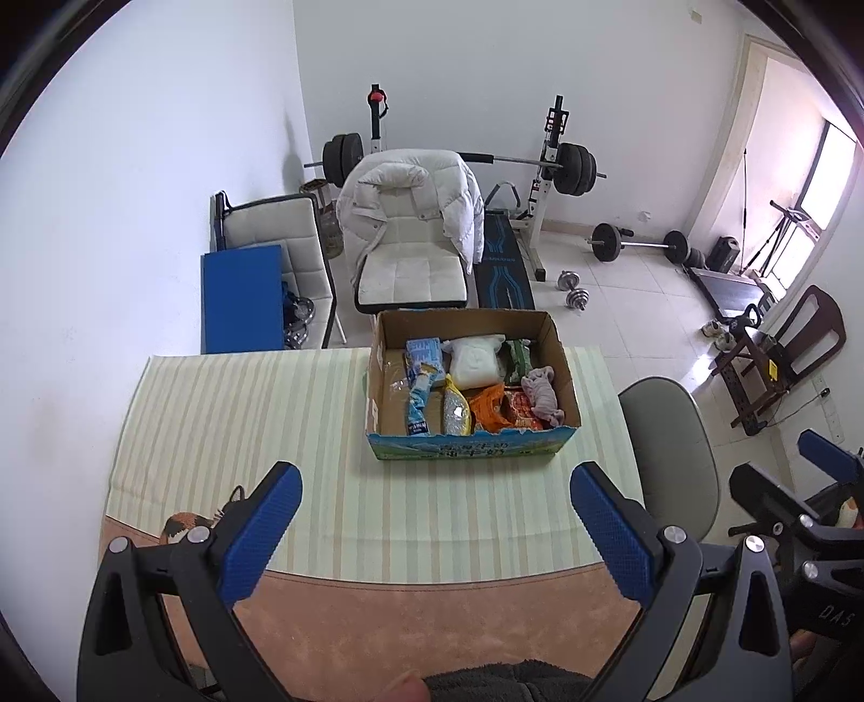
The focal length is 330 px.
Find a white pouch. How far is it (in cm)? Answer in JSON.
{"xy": [474, 362], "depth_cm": 60.3}
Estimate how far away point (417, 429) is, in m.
0.562
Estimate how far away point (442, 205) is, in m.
1.240
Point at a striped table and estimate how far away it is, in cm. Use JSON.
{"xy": [243, 410], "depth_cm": 59.9}
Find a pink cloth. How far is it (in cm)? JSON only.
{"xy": [543, 392], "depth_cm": 55.8}
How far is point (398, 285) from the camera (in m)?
1.244
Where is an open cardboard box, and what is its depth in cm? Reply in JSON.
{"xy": [464, 446], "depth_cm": 50.1}
